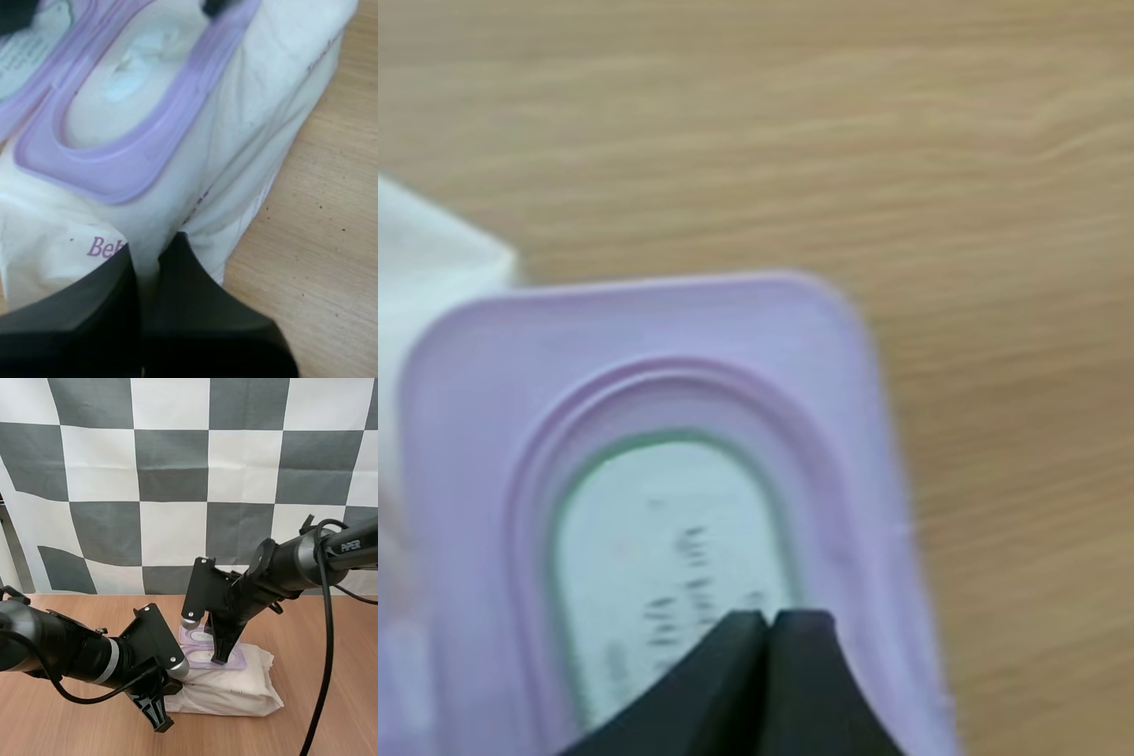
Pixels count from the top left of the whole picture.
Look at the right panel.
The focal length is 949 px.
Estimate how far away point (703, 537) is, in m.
0.128
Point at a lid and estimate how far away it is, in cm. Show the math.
Position in the image: (672, 506)
Edges: (426, 569), (909, 531)
Size in pixels = sqrt((909 - 426)**2 + (569 - 531)**2) = 484 px
Real size ~ 6.6 cm
Depth = focal length * real size / size in pixels = 949 * 6.6 / 484 = 12.9 cm
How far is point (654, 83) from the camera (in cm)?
20.4
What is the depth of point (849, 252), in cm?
21.8
